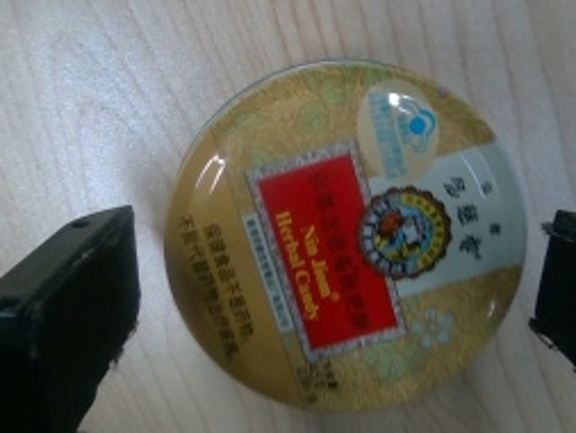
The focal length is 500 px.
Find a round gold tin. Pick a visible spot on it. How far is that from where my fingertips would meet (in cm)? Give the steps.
Where the fingertips would meet: at (327, 240), depth: about 11.2 cm
Round gold tin: at (349, 235), depth: about 9.5 cm
Ahead = object depth - fingertip depth = 9.5 - 11.2 = -1.7 cm
Right of the fingertips: about 0.3 cm
Down from the fingertips: about -0.2 cm
Total distance = sqrt(ahead^2 + right^2 + down^2) = sqrt((-1.7)^2 + 0.3^2 + (-0.2)^2) = 1.7 cm
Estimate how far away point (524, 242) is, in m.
0.096
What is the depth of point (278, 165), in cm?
9.2
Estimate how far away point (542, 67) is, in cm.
11.2
